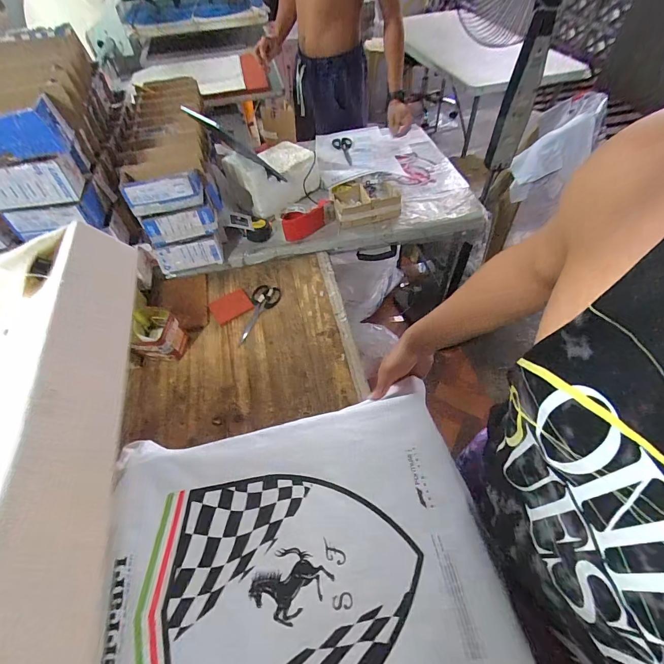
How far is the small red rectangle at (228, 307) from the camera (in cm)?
85.2
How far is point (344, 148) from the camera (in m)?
1.230
